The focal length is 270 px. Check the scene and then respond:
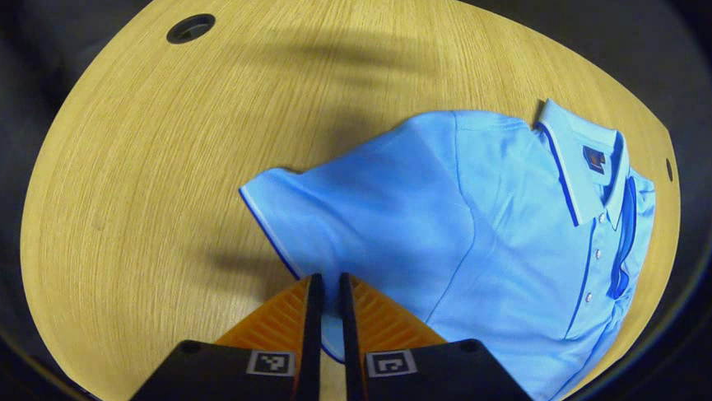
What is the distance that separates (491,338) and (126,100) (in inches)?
14.53

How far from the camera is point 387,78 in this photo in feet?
0.58

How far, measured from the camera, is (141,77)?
157 mm

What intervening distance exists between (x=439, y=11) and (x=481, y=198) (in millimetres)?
229

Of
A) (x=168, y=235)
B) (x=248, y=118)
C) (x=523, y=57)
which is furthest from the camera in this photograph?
(x=523, y=57)

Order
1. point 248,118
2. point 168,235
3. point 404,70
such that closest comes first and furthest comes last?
point 168,235, point 248,118, point 404,70

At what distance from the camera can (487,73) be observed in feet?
0.62

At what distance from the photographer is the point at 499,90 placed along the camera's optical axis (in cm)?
18.7

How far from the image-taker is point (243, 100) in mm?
161

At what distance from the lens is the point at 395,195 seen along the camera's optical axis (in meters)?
0.16

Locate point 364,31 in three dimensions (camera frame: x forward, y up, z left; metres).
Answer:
(0.186, 0.166, -0.012)

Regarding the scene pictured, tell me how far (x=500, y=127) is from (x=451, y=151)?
5.4cm

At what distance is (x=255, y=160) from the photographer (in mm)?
153

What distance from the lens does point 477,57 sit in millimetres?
193

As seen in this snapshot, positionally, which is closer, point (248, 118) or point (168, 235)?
point (168, 235)

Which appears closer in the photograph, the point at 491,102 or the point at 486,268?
the point at 486,268

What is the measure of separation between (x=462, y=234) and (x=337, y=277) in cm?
8.3

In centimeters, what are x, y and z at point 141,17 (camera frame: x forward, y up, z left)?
(17.4, 26.9, 28.5)

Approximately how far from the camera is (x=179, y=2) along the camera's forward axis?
0.18m

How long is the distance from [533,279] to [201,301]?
0.23 metres

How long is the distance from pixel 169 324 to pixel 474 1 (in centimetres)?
47.1

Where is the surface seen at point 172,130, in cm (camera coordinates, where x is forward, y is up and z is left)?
(15.1, 5.4, 13.3)

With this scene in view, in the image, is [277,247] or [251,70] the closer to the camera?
[277,247]
